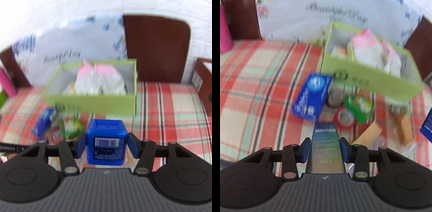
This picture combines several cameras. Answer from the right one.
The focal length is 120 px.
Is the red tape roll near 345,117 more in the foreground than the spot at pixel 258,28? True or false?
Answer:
True.
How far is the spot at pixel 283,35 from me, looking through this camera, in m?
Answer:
It's 0.340 meters away.
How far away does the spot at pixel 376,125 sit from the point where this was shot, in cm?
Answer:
About 24.7 centimeters.
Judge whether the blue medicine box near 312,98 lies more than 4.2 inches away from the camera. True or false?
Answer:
True.
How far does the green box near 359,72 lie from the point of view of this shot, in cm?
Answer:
About 24.9 centimeters from the camera.
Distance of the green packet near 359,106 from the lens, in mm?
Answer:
About 248 millimeters from the camera.
